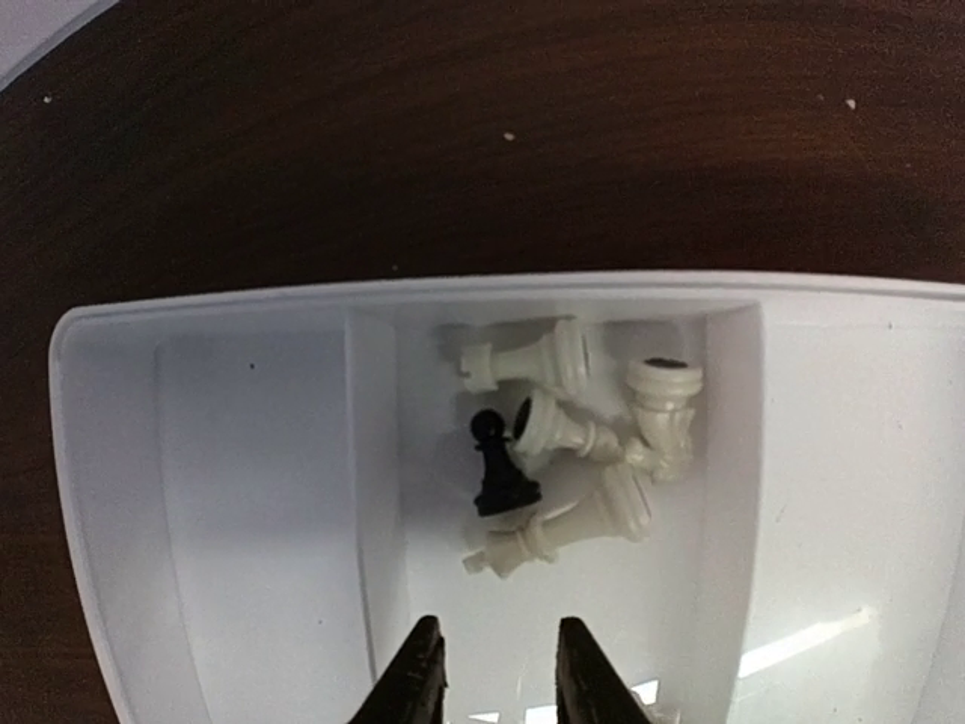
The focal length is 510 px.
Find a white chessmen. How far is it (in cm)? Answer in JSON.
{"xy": [554, 361], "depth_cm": 11.1}
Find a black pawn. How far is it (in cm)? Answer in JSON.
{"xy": [507, 489], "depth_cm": 11.4}
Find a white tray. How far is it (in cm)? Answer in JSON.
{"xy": [269, 468], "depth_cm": 12.7}
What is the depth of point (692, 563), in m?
0.117
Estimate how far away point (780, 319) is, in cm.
11.6
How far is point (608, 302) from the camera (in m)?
0.091
